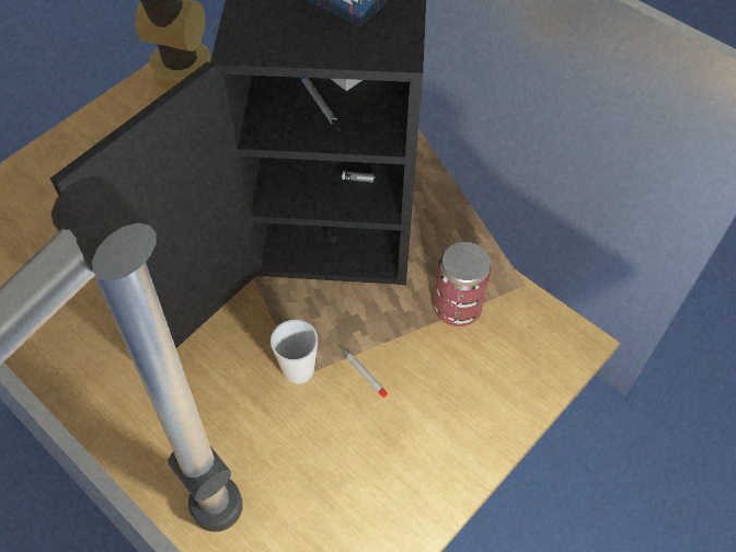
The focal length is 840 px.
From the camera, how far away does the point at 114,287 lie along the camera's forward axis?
2.265ft

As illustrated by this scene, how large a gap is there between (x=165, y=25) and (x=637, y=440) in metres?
1.400

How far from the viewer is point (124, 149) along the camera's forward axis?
0.994 meters

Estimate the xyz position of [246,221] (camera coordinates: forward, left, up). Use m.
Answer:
(1.313, 0.190, 0.085)

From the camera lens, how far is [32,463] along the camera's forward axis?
196.1 cm

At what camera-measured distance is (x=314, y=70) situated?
1.040 metres

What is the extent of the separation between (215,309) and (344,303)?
0.217m

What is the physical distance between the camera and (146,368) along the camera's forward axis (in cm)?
81.2

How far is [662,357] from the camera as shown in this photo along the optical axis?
2.127 meters

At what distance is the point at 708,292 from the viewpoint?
7.323 feet

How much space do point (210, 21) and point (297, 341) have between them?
182.1 cm

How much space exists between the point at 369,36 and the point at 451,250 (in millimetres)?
379

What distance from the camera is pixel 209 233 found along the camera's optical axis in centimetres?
124.9

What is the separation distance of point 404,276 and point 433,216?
0.159 meters

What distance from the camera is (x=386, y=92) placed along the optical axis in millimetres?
1231

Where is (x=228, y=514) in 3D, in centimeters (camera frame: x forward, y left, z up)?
(118.4, 19.8, -33.8)

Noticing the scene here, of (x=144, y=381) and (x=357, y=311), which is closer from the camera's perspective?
(x=144, y=381)

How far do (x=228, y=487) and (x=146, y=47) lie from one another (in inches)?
76.42

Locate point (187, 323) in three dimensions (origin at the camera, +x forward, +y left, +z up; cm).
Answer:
(134.8, 29.1, -7.7)
